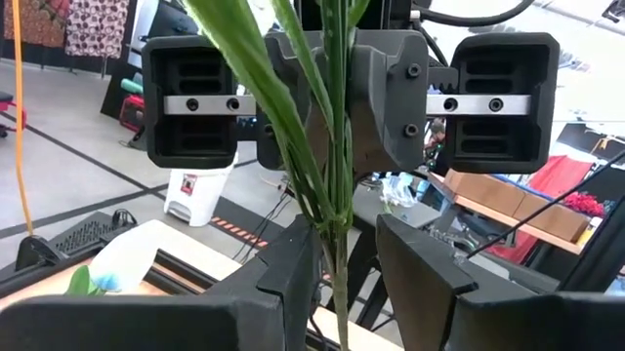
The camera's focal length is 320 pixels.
Operator: What's the depth to the surface at (124, 108)?
Options: 1.06 meters | 1.95 meters | 3.59 meters | 0.58 meters
Robot: 3.59 meters
Operator: Camera distance of the surface at (90, 130)?
Options: 3.28 meters | 7.05 meters | 1.53 meters
Robot: 3.28 meters
Operator: Who's farther from the camera here, the surface at (38, 198) or the surface at (150, 25)?
Options: the surface at (150, 25) | the surface at (38, 198)
Robot: the surface at (150, 25)
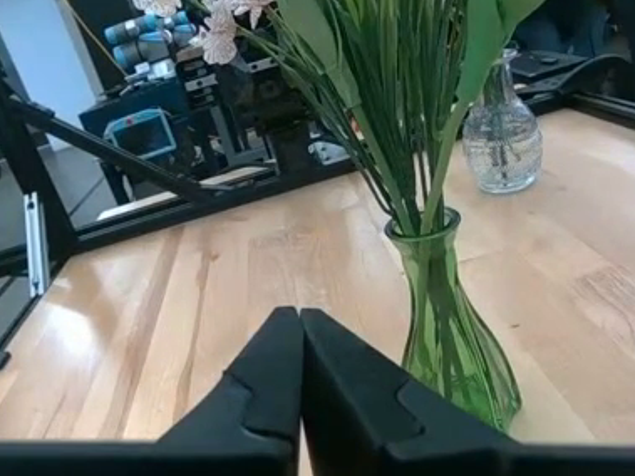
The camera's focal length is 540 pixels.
Operator: What's the depth to the surface at (128, 76)?
Options: 2.81 meters | 6.83 meters | 1.80 meters | 4.38 meters
Robot: 2.81 meters
Operator: Camera distance of the surface at (77, 438)?
Options: 0.18 meters | 0.38 meters
Robot: 0.38 meters
Operator: Who's farther from the camera here, the surface at (98, 260) or the surface at (461, 424)?
Options: the surface at (461, 424) | the surface at (98, 260)
Robot: the surface at (98, 260)
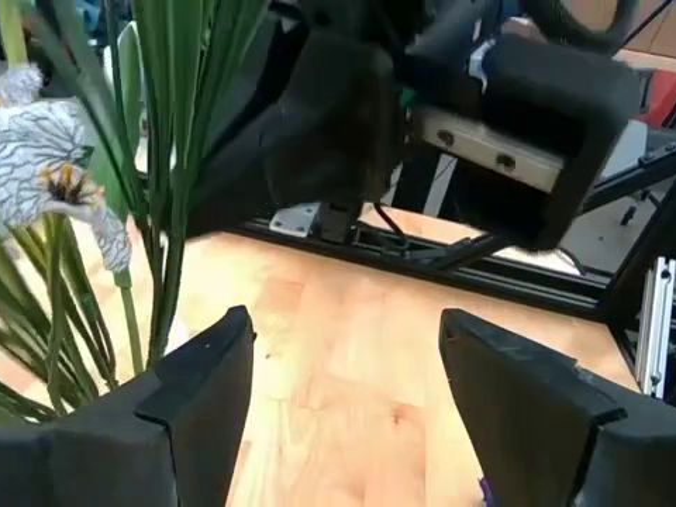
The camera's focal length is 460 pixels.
Operator: What's the depth to the surface at (392, 380)?
Options: 0.31 meters | 0.44 meters
Robot: 0.44 meters
Operator: Camera distance of the surface at (197, 403)?
Options: 0.11 meters | 0.17 meters | 0.07 meters
Robot: 0.07 meters
Operator: Who's farther from the camera here, the surface at (364, 145) or the surface at (380, 254)?
Options: the surface at (380, 254) | the surface at (364, 145)
Robot: the surface at (380, 254)
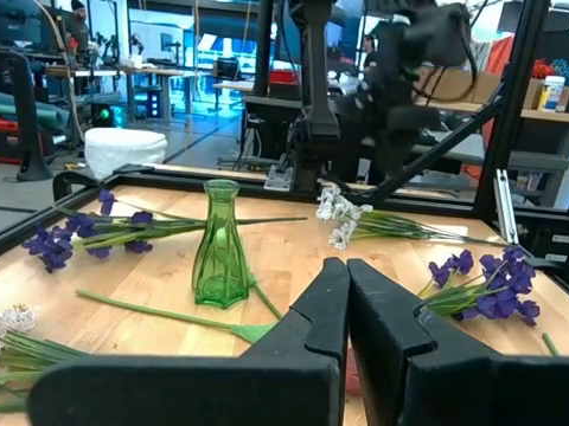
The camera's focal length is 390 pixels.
Operator: What's the depth to the surface at (325, 252)?
Options: 0.15 meters | 0.08 meters | 0.55 meters | 0.29 meters
Robot: 0.55 meters
Operator: Camera distance of the surface at (560, 324)?
Options: 0.71 meters | 2.10 meters | 0.41 meters | 1.22 meters
Robot: 0.41 meters
Operator: Who's farther from the camera here, the surface at (93, 373) or the surface at (326, 148)?
Options: the surface at (93, 373) | the surface at (326, 148)
Robot: the surface at (326, 148)
